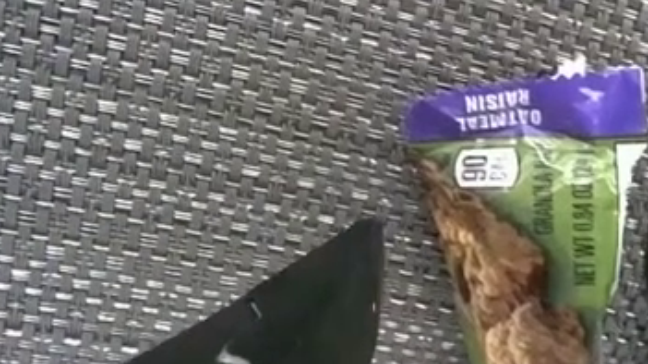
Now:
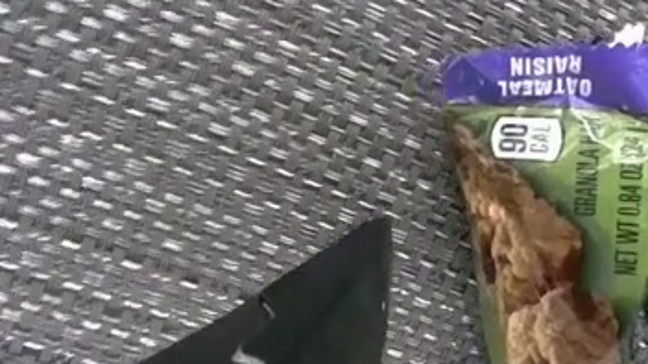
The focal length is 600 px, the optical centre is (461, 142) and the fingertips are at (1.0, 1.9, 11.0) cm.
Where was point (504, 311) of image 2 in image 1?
[481, 327]
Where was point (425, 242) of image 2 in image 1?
[394, 283]
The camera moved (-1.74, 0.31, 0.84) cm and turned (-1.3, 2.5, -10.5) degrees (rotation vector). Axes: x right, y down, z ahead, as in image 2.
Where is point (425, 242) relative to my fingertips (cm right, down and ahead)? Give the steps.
Same point in image 1: (394, 283)
Lens distortion: small
Without the rotation = (394, 283) rotated by (1.3, -2.5, 10.5) degrees = (344, 253)
Shift in x = 344 − 425 = -81 px
Pixels from centre = 344 − 461 = -117 px
Depth = (focal length × move right − pixels from centre × move ahead) ÷ shift = (600 × (-1.74) − (-117) × 0.84) ÷ (-81) = (-1044 − (-98.28)) ÷ (-81) = -945.72 ÷ (-81) = 11.7 cm
Right of the camera = (x − centre x) × depth ÷ focal length = (425 − 461) × 11.7 ÷ 600 = -0.7 cm
Down from the camera = (y − centre y) × depth ÷ focal length = (242 − 142) × 11.7 ÷ 600 = 1.9 cm
Offset = (right, down, depth) − fingertips = (-0.7, 1.9, 11.7) − (1.0, 1.9, 11.0) = (-1.7, 0.0, 0.7) cm
Between the fingers? maybe
